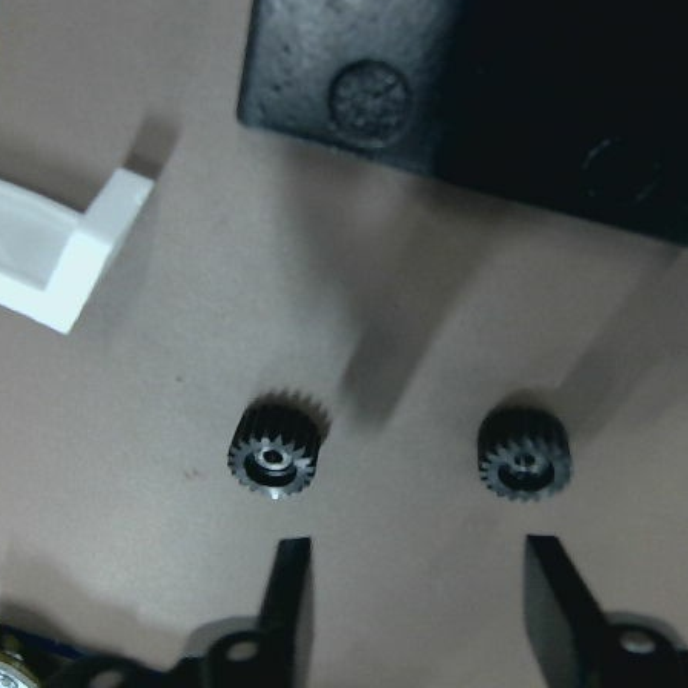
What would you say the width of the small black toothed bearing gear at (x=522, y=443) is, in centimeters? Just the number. 2.1
